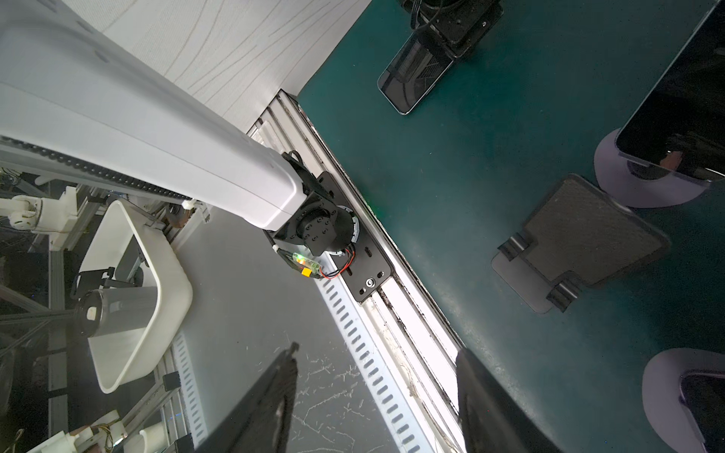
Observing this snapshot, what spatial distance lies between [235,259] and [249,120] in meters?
0.270

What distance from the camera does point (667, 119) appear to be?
183mm

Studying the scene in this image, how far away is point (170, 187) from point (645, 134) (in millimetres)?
344

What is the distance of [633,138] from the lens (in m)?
0.202

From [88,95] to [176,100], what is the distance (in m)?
0.035

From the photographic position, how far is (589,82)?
28.2 cm

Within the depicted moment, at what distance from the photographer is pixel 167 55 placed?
0.383m

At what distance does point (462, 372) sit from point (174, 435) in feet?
2.216

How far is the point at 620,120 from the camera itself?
263 millimetres

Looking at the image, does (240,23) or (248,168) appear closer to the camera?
(248,168)

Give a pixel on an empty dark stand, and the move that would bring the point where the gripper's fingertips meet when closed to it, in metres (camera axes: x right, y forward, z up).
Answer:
[588, 235], offset (0.152, 0.086, 0.039)

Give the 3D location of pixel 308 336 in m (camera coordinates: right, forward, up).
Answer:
(-0.102, 0.387, -0.169)

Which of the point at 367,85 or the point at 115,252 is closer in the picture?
the point at 367,85

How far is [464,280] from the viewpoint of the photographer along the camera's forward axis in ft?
1.002

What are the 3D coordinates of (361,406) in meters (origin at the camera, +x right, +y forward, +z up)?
(-0.019, 0.331, -0.230)

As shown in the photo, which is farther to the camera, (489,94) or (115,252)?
(115,252)

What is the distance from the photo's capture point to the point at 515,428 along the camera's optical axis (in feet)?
0.198

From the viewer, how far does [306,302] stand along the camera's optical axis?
0.400m
